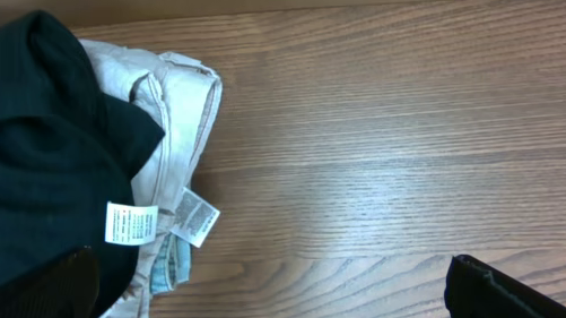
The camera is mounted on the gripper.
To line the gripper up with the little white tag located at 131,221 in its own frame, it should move 9 cm left and 8 cm down.
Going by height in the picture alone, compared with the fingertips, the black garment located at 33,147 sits higher.
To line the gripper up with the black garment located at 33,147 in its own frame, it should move 15 cm left and 3 cm down.
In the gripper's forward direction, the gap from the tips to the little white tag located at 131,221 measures 12 cm.
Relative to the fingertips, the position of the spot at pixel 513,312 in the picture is lower.
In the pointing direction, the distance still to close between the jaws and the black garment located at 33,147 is 13 cm.
